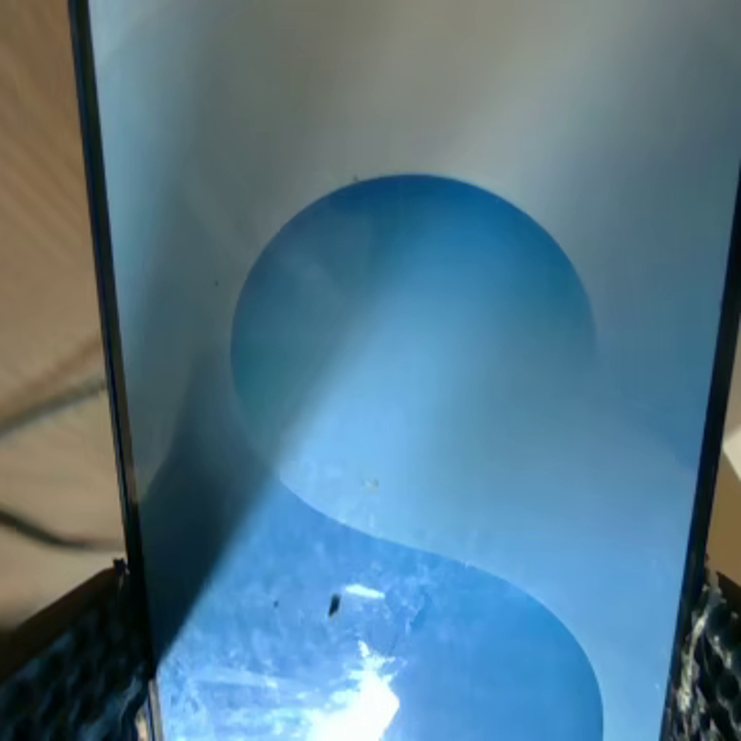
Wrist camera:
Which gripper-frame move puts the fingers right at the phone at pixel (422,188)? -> It's 0.1 in right, 2.3 in up and 0.1 in forward.
